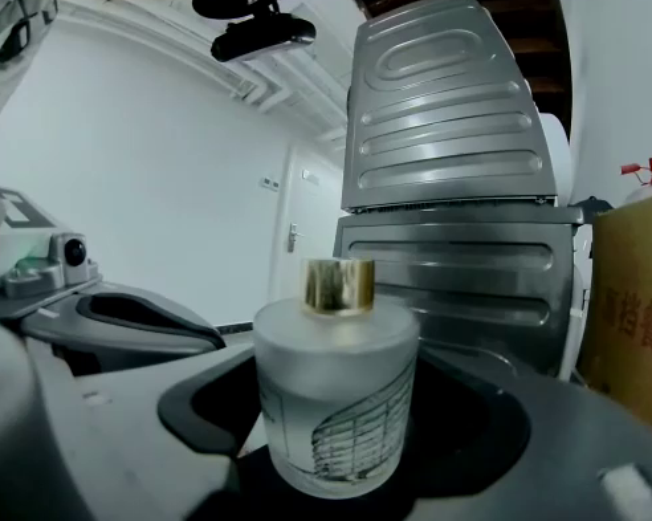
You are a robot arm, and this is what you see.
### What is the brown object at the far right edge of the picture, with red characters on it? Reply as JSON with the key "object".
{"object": "cardboard box"}

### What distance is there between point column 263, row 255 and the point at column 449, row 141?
1.84 metres.

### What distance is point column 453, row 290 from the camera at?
0.32 metres.

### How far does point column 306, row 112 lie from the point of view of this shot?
1.95 metres.

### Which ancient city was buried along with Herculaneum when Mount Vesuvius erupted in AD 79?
The ancient Roman city of Pompeii was buried in that eruption.

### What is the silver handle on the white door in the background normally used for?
It is used to open and close the door.

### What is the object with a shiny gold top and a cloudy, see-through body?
A frosted bottle

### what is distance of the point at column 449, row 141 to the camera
0.32 metres.

